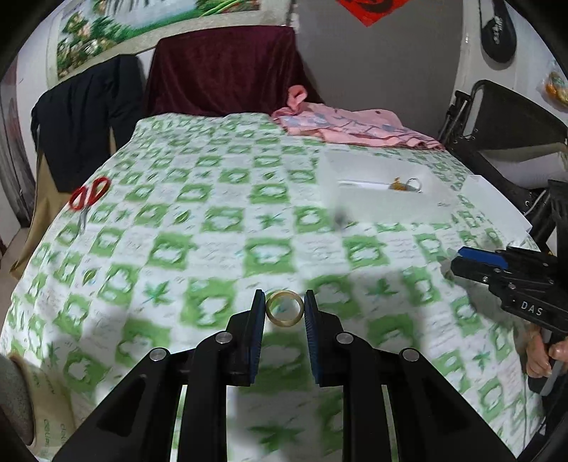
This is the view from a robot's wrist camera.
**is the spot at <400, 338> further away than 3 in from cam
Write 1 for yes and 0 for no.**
1

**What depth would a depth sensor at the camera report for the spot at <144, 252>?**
Its depth is about 7.1 in.

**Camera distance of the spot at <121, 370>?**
4.0 in, roughly.

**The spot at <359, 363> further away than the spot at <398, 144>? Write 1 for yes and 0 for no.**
0

